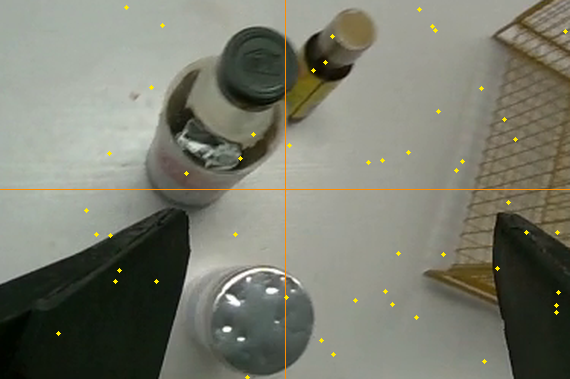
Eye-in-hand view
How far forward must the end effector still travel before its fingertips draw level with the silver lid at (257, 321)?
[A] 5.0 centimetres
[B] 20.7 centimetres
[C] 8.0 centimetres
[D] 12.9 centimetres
[A] 5.0 centimetres
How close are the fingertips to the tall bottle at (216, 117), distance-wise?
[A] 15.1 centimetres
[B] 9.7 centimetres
[A] 15.1 centimetres
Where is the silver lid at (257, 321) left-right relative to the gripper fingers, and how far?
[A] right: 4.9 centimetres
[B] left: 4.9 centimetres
[B] left: 4.9 centimetres
